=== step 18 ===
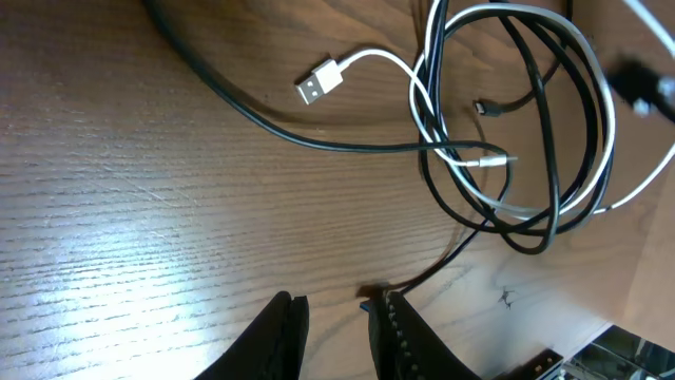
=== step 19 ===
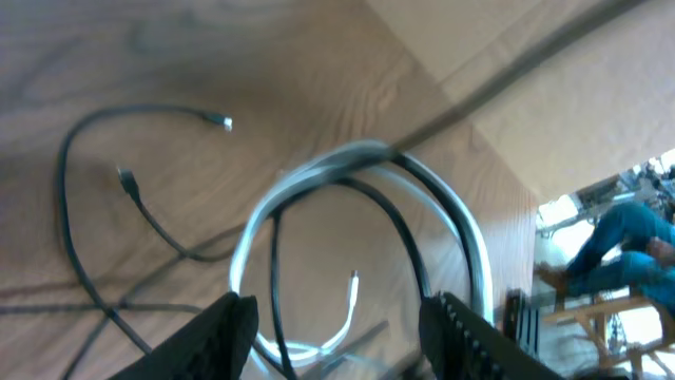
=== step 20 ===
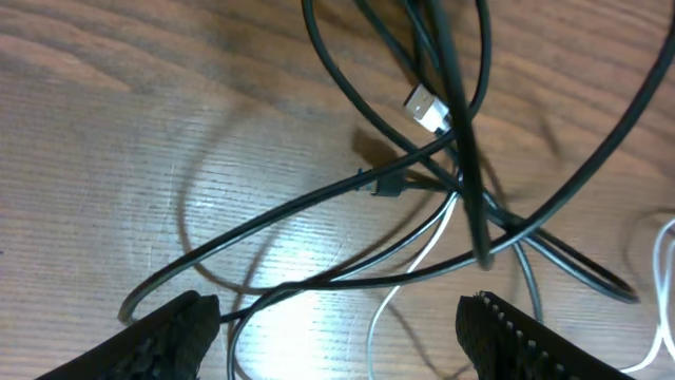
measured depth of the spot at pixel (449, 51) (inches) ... 7.0
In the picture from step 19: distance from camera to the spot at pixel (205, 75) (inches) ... 16.6
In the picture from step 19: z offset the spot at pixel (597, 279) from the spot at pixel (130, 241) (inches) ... 51.8
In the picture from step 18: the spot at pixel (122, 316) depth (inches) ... 6.5
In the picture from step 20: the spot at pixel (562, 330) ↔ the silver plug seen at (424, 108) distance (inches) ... 9.1
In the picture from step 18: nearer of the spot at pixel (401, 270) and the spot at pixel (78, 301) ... spot at pixel (78, 301)
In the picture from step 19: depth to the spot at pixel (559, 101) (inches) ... 28.4
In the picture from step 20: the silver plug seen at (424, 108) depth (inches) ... 7.4
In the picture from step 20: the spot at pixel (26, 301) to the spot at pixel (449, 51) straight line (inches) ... 10.6
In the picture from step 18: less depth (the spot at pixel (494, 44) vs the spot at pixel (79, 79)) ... spot at pixel (79, 79)
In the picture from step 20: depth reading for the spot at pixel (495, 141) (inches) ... 8.2
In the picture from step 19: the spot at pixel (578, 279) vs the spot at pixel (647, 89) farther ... spot at pixel (578, 279)
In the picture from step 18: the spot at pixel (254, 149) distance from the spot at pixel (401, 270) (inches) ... 6.3
